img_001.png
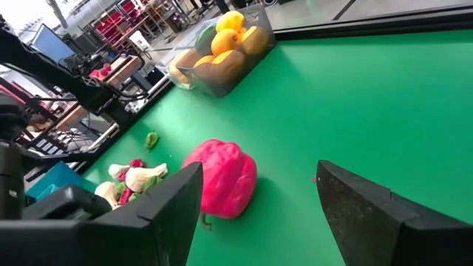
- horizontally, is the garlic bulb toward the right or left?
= left
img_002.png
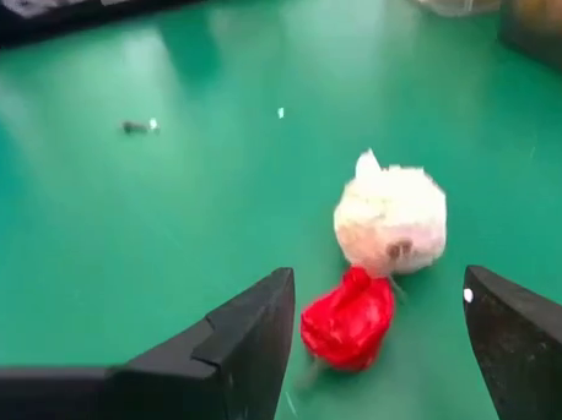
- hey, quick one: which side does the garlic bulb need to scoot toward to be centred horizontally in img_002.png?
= left
